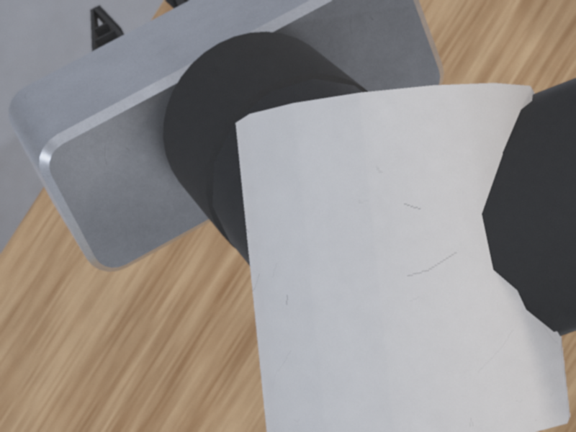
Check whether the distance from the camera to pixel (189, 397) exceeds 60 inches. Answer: No.
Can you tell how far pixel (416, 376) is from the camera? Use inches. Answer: About 15.1 inches.
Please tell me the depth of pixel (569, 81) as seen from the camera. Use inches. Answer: About 16.3 inches.
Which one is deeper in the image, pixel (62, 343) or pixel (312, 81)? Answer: Pixel (62, 343).
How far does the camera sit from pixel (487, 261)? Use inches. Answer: About 15.3 inches.
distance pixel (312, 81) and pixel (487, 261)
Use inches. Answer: About 4.1 inches.
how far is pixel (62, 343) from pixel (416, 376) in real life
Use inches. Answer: About 16.3 inches.
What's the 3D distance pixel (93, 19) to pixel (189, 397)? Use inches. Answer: About 8.3 inches.
